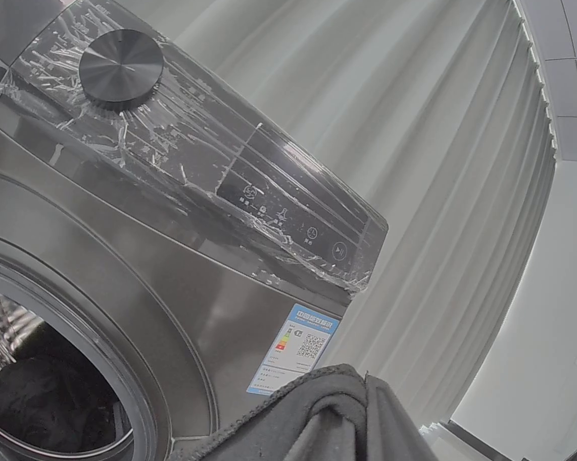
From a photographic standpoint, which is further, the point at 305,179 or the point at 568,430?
the point at 568,430

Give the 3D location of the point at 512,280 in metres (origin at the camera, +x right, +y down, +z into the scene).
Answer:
(1.751, 0.396, 1.567)

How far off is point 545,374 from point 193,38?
110.67 inches

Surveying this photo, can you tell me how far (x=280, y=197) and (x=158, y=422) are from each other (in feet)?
0.845

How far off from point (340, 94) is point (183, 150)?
2.056ft

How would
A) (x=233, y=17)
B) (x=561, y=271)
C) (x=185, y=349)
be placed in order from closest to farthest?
(x=185, y=349) → (x=233, y=17) → (x=561, y=271)

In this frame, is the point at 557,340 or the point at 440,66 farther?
the point at 557,340

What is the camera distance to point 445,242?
100.8cm

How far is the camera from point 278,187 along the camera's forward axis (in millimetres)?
224

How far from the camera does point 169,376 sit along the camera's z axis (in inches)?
8.79

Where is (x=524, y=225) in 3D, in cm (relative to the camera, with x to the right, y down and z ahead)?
(175.7, -5.9, 147.3)

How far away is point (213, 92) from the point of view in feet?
0.644

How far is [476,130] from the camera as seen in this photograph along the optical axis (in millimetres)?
963

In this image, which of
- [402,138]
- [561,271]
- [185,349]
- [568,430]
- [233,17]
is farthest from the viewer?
[561,271]

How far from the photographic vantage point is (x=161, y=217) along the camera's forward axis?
193 mm

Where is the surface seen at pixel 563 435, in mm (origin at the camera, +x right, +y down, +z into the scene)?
(1966, 1603, 911)

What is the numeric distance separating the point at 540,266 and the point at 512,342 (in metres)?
0.742

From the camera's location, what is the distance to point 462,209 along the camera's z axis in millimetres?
1013

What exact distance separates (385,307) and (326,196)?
82.6 centimetres

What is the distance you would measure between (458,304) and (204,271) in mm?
1420

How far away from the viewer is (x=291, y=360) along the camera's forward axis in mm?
263

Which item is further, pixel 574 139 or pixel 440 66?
pixel 574 139

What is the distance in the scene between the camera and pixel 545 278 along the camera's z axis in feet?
5.057
